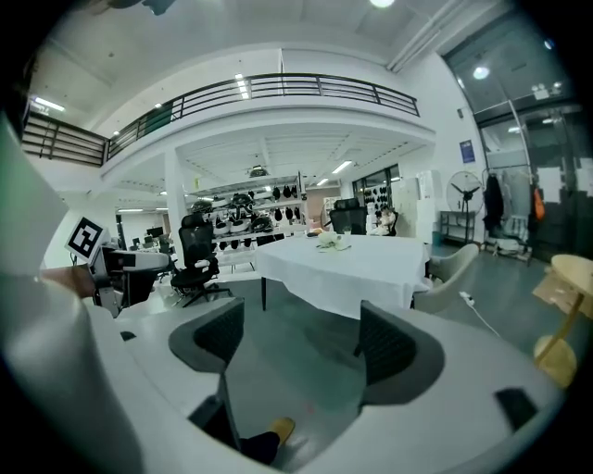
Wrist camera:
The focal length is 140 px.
the depth at the surface at (174, 294)?
A) 1.66 m B) 3.52 m C) 0.78 m D) 0.37 m
A) 1.66 m
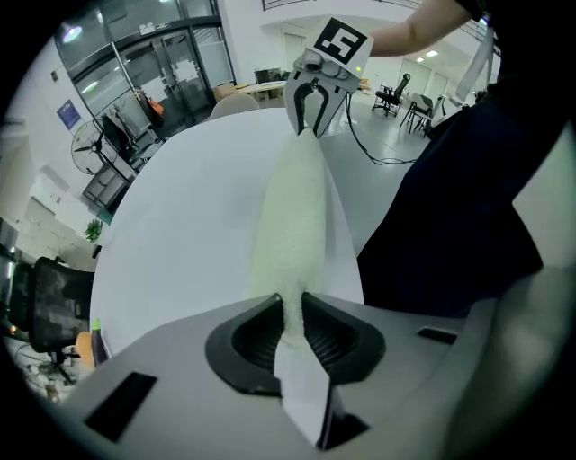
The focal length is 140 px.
the depth at the surface at (356, 148)?
A) 0.91 m B) 1.54 m C) 2.61 m D) 0.54 m
B) 1.54 m
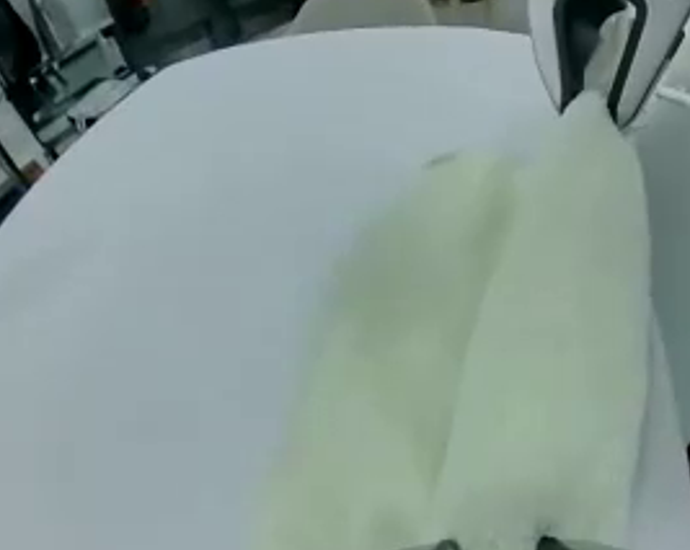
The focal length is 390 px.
the depth at the surface at (357, 463)?
A) 0.16 m B) 0.25 m C) 0.38 m
A) 0.16 m
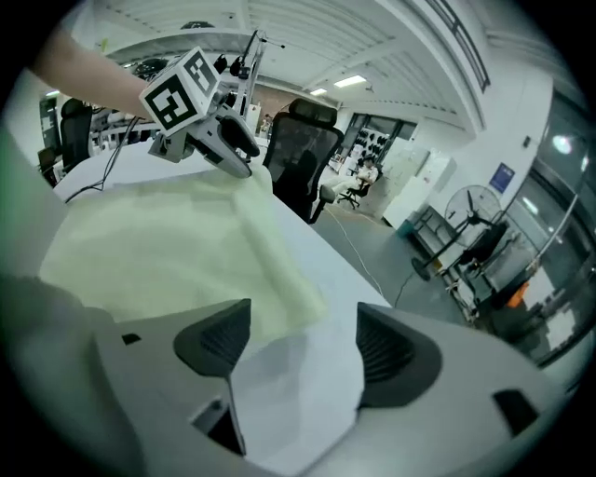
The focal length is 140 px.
the depth at the surface at (223, 209)?
A) 0.23 m B) 0.32 m
A) 0.23 m
